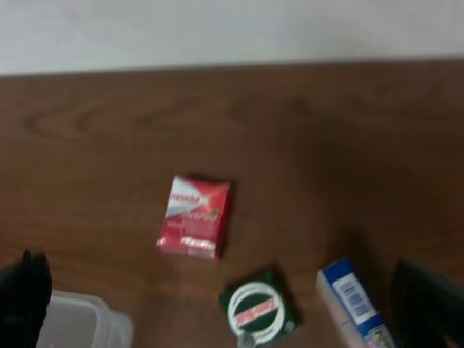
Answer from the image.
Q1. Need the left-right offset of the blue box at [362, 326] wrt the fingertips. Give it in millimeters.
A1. Right: 109 millimeters.

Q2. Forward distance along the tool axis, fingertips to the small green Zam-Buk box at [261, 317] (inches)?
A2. 6.8 inches.

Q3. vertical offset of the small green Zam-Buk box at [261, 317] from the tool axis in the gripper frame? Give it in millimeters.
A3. Down: 218 millimeters.

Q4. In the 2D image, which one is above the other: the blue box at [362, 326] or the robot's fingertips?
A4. The robot's fingertips.

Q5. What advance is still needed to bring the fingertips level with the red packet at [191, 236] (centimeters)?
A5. 24.1 centimeters.

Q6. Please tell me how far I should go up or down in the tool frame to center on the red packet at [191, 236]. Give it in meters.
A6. Down: 0.170 meters.

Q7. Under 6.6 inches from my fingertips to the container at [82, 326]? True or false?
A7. False.

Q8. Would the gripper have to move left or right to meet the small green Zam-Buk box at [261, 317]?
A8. Right.

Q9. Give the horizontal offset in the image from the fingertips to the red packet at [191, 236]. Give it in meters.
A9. Left: 0.033 meters.

